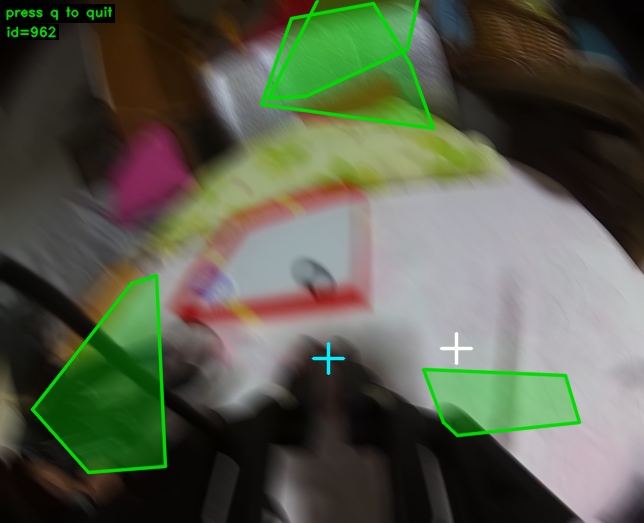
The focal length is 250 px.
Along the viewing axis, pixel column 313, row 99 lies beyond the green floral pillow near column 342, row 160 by 38.3 cm.
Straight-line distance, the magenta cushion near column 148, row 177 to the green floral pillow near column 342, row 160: 78.6 cm.
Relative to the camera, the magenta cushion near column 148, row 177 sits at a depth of 70.2 cm.
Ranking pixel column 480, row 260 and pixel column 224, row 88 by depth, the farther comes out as pixel column 224, row 88.
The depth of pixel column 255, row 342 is 25.5 cm.
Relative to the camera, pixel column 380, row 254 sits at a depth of 30.2 cm.
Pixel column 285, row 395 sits 7.9 cm from the camera.
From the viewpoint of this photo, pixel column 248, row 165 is 51.6 cm away.
